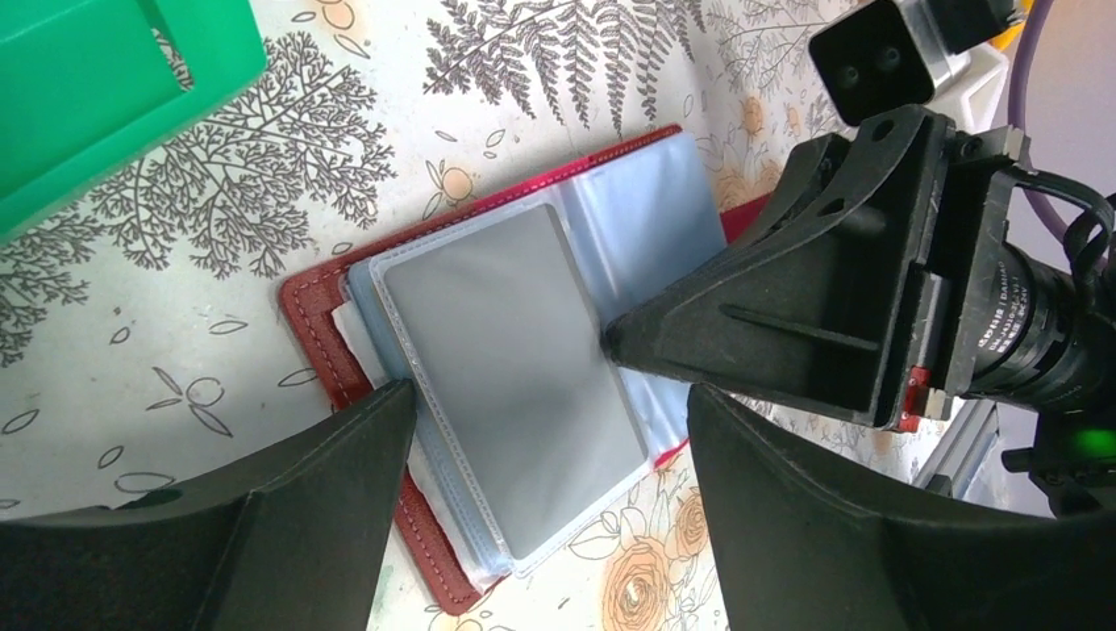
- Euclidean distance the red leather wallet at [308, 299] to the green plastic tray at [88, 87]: 63 mm
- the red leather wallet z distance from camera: 137 mm
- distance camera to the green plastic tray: 82 mm
